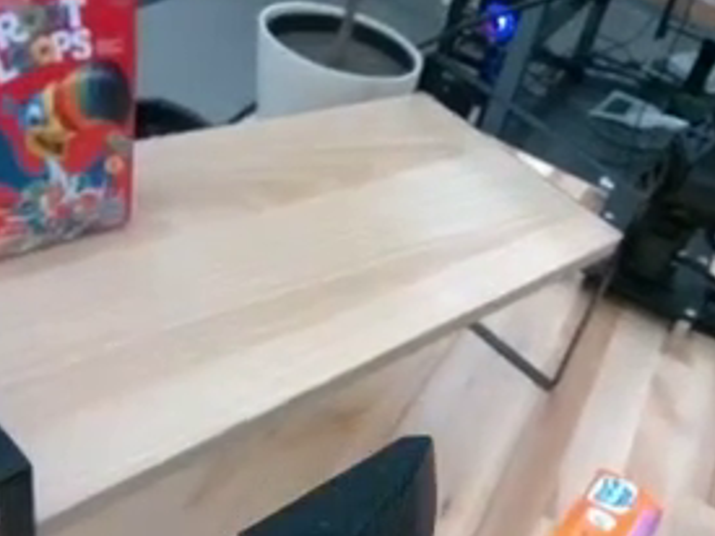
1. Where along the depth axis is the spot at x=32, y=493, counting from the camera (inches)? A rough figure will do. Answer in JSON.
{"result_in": 11}
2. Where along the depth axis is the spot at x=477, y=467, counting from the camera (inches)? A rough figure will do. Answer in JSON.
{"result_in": 22}
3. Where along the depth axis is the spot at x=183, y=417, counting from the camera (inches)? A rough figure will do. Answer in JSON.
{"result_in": 14}
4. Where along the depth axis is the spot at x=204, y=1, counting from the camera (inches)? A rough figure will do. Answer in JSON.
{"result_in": 108}
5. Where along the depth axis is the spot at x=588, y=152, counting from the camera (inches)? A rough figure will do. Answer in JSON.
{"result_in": 100}
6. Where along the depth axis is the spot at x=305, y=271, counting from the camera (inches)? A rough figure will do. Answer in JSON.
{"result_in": 18}
